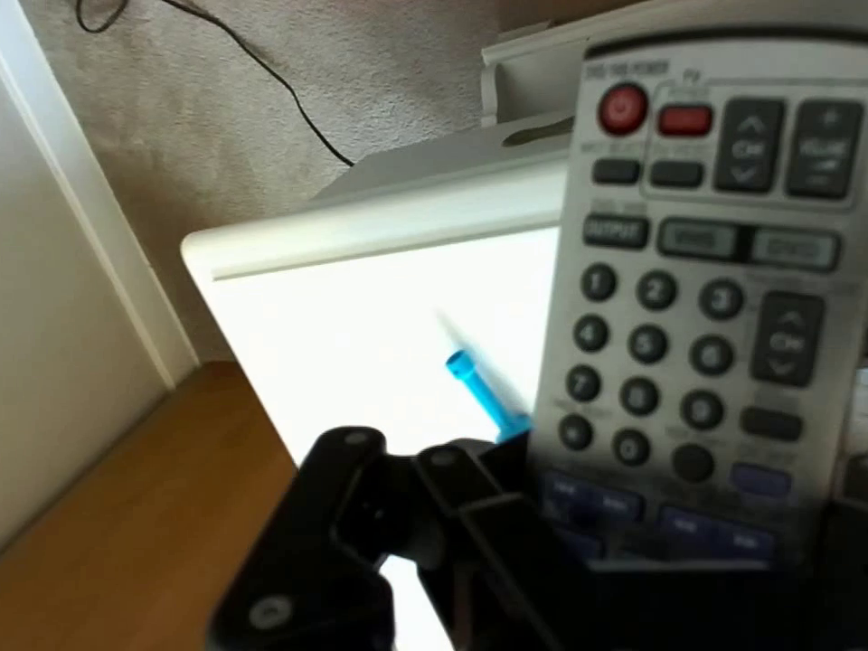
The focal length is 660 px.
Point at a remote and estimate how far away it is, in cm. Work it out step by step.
Position in the image: (737, 141)
Opposite edges: (555, 268), (866, 314)
Size in pixels = √((866 − 555)² + (314 − 268)²) = 314 px
True size ≈ 4.8 cm
Distance = focal length × true size ÷ size in pixels = 660 × 4.8 ÷ 314 = 10.1 cm
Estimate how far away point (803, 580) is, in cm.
8.3
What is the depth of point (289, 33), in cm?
100.0
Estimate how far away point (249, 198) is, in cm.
116.5
